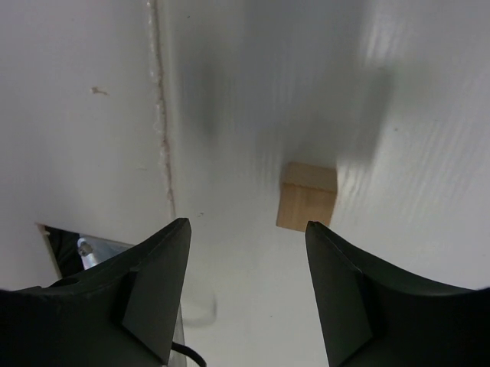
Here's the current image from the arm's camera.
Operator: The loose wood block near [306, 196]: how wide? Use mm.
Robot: Around 29 millimeters.
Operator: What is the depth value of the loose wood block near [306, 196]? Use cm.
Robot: Around 15.9 centimeters.
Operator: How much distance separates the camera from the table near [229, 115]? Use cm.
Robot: Around 17.7 centimeters.
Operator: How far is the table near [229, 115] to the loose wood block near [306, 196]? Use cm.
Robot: Around 6.5 centimeters.
